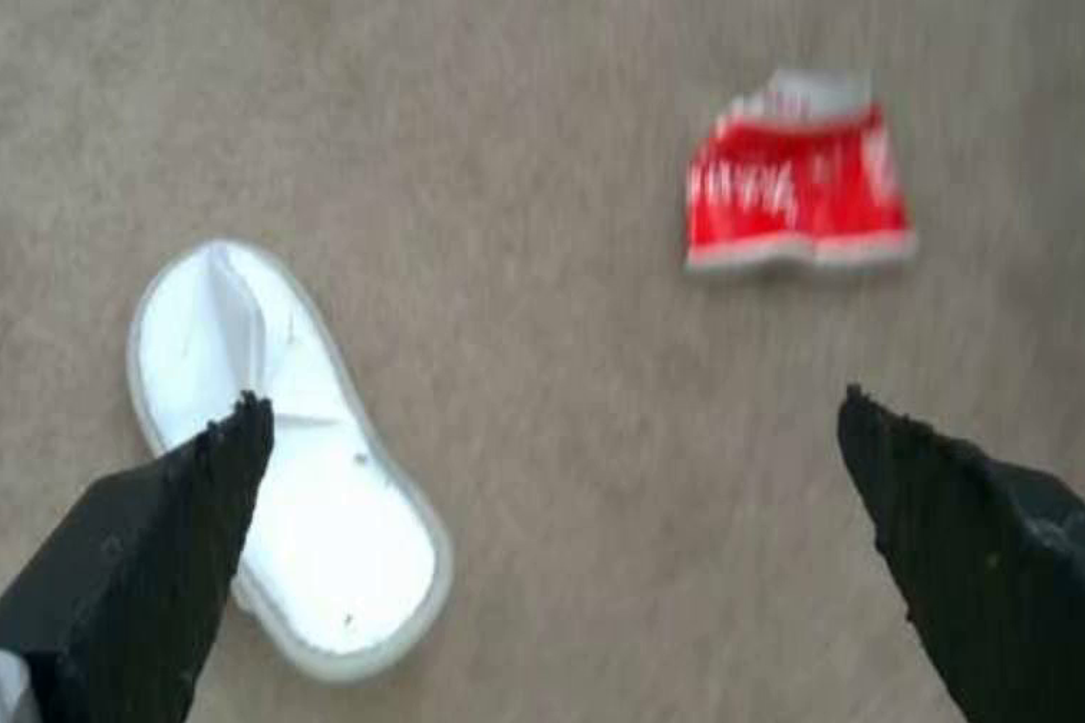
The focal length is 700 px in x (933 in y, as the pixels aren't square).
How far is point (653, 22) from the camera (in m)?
0.575
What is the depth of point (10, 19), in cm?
54.1
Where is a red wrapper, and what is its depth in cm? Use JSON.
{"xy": [798, 181], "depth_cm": 46.8}
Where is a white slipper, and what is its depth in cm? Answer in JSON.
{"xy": [303, 482], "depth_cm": 34.6}
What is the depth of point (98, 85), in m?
0.518
